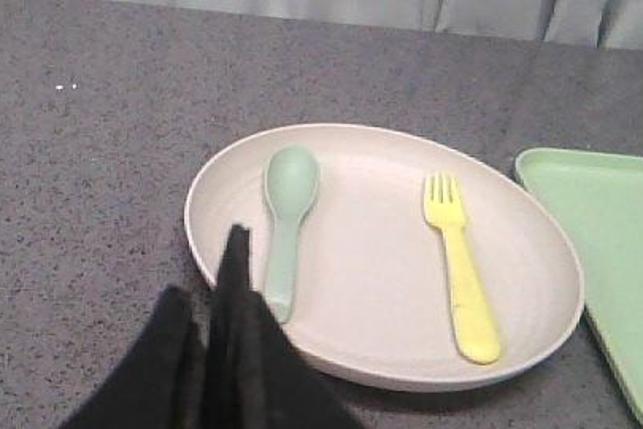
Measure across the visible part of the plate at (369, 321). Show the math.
True size ≈ 21.5 cm
Opposite edges: (189, 194), (577, 323)
Size in the image = √((577 - 189)² + (323 - 194)²) = 409 px
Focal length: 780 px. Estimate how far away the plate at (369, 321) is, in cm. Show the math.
Depth = focal length × true size / size in the image = 780 × 21.5 / 409 = 41.0 cm
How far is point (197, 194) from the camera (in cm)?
45.7
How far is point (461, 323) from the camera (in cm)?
41.4
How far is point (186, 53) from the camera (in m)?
0.675
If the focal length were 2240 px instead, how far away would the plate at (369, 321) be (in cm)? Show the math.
Depth = focal length × true size / size in the image = 2240 × 21.5 / 409 = 117.8 cm
